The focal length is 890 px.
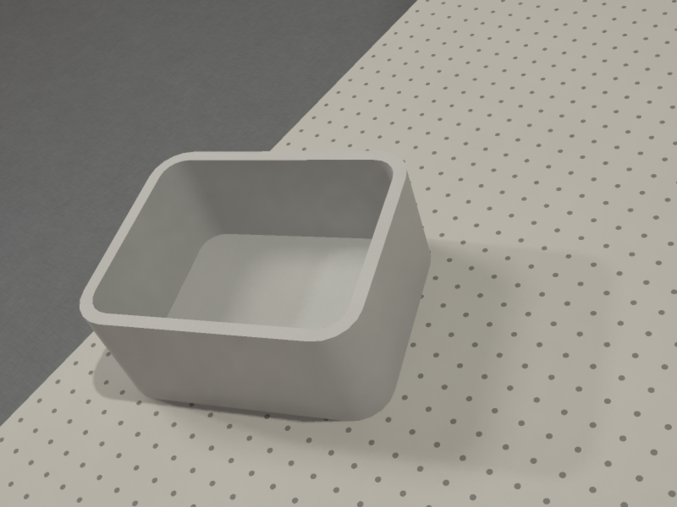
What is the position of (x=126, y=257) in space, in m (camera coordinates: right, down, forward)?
(-0.073, 0.001, 0.307)

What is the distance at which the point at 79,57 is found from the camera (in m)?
1.991

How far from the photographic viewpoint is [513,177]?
1.108 ft

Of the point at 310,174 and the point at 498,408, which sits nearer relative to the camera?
the point at 498,408

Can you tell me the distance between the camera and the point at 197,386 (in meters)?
0.294

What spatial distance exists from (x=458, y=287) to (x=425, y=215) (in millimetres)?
39

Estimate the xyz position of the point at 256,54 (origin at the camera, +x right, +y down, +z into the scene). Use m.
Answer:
(-0.166, -0.404, 1.806)

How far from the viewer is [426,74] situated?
0.395 m

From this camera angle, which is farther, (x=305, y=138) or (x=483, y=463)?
(x=305, y=138)

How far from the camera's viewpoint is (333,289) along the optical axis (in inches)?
12.56

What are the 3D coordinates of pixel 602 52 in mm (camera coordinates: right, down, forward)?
(111, -84, 373)

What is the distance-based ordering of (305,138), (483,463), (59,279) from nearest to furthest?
(483,463), (305,138), (59,279)

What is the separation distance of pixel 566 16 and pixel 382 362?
205 mm

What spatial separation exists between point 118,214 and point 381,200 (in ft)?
4.346

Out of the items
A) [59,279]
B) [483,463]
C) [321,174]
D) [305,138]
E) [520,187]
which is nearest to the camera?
[483,463]

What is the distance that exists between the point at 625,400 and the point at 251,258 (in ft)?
0.484

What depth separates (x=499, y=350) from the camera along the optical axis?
0.941ft

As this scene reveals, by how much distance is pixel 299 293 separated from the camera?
1.057 feet

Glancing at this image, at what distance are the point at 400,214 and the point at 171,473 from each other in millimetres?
112

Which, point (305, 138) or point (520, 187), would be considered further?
point (305, 138)

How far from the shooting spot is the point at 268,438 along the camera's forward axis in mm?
287

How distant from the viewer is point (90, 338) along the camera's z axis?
33.9 cm

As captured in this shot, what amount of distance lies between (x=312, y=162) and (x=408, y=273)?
0.052m
